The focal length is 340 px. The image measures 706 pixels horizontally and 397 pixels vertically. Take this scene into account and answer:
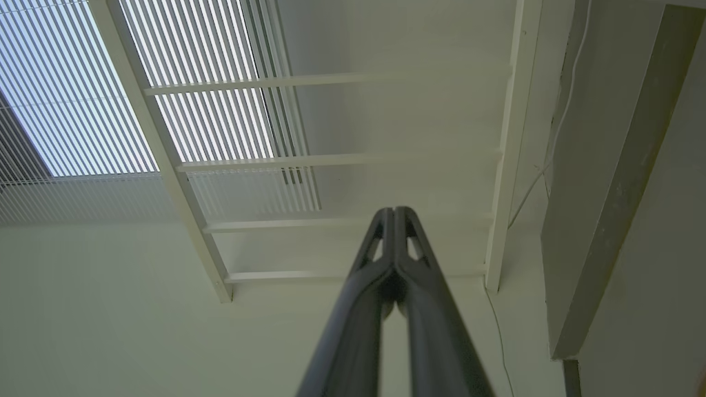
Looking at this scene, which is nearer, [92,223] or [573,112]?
[573,112]

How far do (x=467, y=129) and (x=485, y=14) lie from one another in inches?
12.29

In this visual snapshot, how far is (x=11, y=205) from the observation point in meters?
1.392

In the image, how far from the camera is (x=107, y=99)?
111.2cm

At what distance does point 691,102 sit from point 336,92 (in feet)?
2.592

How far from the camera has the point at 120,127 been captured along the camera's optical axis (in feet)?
3.843

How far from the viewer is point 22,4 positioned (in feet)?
3.150

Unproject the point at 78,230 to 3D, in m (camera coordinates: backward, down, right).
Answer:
(-1.340, 0.121, -1.038)

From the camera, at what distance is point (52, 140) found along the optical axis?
1233mm

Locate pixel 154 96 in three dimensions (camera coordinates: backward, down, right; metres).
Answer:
(-0.796, -0.233, -0.451)

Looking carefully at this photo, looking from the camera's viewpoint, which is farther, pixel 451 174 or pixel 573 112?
pixel 451 174

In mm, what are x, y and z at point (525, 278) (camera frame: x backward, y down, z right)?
(-977, 242, 521)

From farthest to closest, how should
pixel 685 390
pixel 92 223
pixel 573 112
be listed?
pixel 92 223 > pixel 573 112 > pixel 685 390

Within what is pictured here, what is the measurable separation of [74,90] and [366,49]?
0.942m

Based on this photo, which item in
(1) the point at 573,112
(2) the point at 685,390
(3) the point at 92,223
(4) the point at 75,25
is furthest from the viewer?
(3) the point at 92,223

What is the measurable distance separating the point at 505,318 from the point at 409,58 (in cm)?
79.8

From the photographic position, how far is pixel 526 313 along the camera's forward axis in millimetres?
956

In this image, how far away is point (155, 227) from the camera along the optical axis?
128.6cm

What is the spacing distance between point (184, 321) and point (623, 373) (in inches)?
48.44

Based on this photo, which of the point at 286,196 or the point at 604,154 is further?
the point at 286,196

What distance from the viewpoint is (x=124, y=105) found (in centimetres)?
111.8

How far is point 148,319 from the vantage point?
1.155m

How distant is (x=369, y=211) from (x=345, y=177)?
14.4cm
